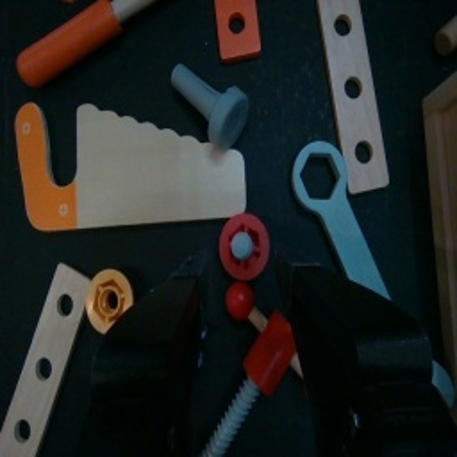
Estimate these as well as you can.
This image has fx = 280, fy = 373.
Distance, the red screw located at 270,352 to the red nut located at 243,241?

0.056 m

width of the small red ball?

0.017 m

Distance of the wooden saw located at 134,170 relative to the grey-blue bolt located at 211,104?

0.066 m

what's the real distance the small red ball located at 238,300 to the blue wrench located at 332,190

0.086 m

